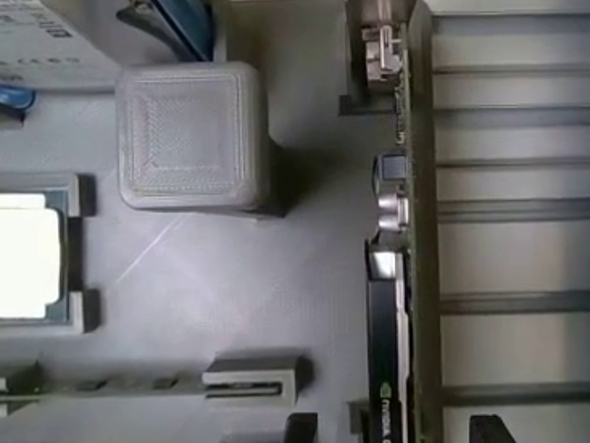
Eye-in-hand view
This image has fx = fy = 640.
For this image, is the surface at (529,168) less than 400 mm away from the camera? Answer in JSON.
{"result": true}

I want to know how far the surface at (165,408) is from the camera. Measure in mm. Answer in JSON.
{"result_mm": 268}

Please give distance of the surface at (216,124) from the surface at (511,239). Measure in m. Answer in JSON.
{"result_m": 0.17}

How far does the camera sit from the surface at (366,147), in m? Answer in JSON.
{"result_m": 0.26}

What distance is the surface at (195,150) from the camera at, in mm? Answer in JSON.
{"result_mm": 126}

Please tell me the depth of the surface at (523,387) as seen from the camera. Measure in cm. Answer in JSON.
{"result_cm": 26}

